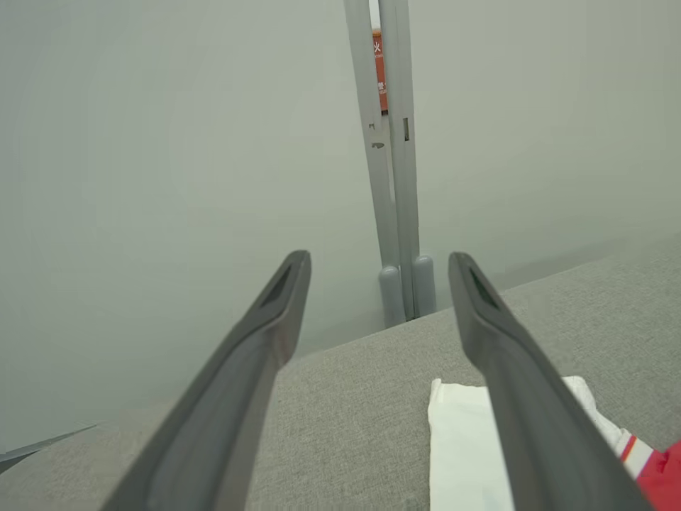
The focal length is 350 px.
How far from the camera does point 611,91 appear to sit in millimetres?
558

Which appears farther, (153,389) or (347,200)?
(153,389)

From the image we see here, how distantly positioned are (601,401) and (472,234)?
1.456ft

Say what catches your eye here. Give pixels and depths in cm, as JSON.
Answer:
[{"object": "grey post", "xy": [391, 177], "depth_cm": 56.5}]

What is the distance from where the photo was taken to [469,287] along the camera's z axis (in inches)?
3.41

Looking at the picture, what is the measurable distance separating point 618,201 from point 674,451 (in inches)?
27.22

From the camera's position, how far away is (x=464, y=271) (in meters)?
0.09

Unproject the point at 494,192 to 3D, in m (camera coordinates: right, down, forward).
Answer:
(0.291, -0.118, 0.619)

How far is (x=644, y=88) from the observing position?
56.9 cm

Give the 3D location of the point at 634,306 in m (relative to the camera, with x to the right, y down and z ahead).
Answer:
(0.299, 0.052, 0.321)

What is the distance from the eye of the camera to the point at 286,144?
1.645ft

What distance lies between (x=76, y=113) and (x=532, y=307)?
582 mm

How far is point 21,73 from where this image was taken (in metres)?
0.40

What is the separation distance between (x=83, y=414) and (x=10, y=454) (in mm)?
182

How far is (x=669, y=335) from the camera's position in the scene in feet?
0.93

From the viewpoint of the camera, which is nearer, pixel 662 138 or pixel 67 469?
pixel 67 469

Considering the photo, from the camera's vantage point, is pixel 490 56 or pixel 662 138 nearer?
pixel 490 56

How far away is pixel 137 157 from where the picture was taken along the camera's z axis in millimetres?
472
